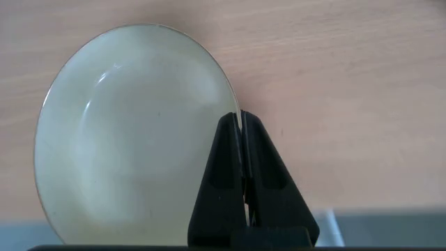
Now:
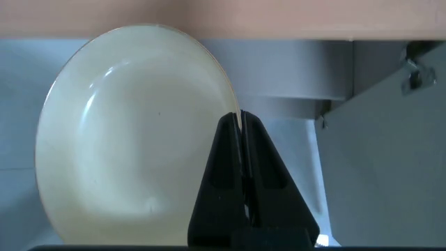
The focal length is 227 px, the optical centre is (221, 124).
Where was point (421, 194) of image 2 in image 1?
out of view
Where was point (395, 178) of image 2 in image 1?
out of view
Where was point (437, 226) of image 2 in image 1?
out of view
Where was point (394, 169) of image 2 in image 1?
out of view
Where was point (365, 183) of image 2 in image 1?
out of view
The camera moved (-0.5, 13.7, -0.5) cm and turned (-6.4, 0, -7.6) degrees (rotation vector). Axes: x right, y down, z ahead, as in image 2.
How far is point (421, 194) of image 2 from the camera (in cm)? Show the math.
In image 1: out of view, so can't triangulate
Depth ≈ 31.1 cm
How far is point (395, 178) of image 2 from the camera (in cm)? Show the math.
In image 1: out of view, so can't triangulate
Depth ≈ 36.6 cm
